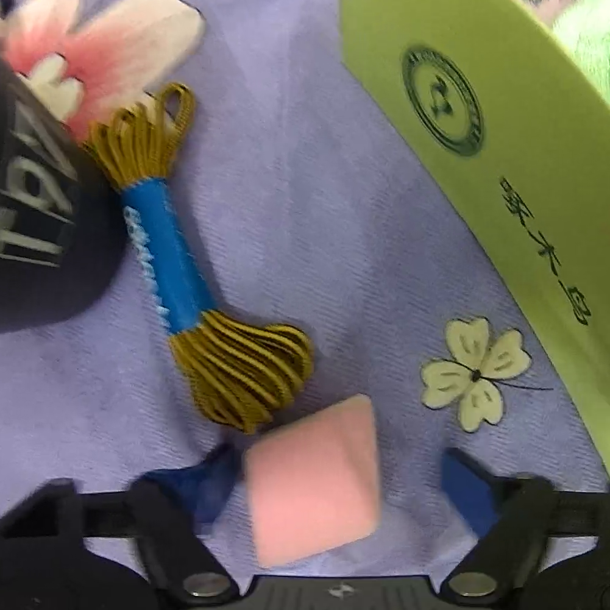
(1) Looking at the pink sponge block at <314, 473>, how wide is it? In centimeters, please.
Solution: Edge to edge, the pink sponge block at <314, 473> spans 3.7 centimeters.
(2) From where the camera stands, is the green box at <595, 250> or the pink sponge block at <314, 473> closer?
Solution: Comparing the green box at <595, 250> with the pink sponge block at <314, 473>, the nearer to the camera is the green box.
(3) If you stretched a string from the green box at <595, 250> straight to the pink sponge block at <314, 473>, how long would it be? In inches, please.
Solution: Straight-line distance, the green box at <595, 250> to the pink sponge block at <314, 473>: 3.6 inches.
